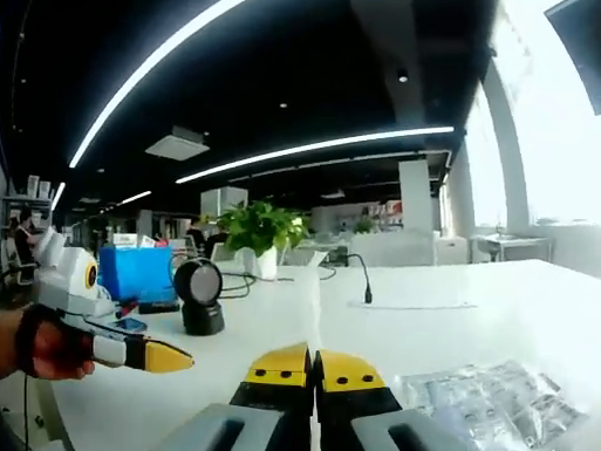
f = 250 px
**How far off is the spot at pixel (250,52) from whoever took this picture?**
Roughly 207.2 centimeters from the viewpoint.

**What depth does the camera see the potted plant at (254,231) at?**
The potted plant at (254,231) sits about 93.9 centimeters away.

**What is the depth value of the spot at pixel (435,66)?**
The camera is 207.7 centimeters from the spot at pixel (435,66).

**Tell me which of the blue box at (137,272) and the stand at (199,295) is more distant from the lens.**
That would be the blue box.

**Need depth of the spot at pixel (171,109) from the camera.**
The depth is 289.9 centimeters.

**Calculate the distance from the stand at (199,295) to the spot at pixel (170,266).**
That's roughly 39.1 centimeters.

